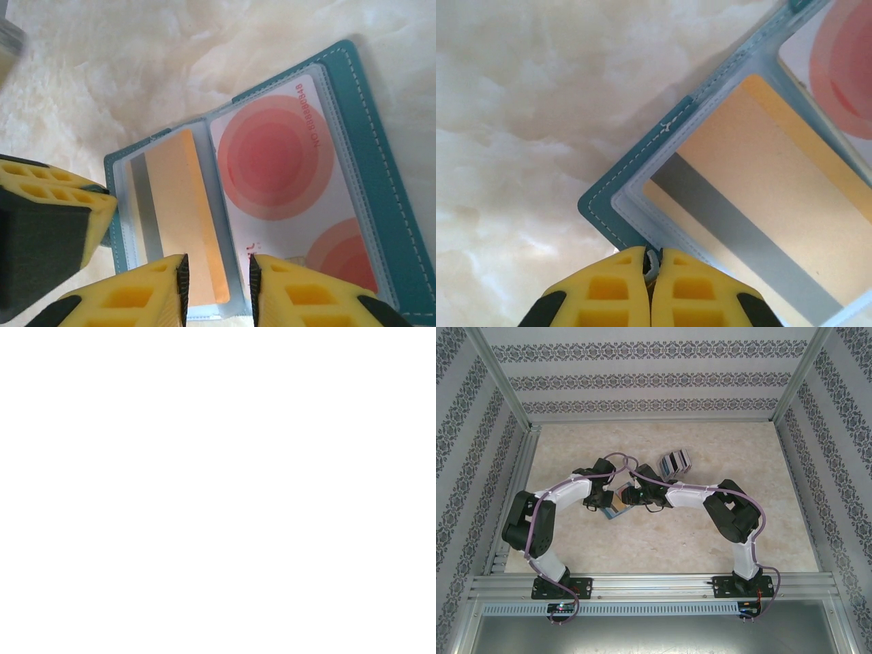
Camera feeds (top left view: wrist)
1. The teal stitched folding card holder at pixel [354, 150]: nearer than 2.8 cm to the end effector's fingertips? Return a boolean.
false
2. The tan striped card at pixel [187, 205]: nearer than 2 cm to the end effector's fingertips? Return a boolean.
false
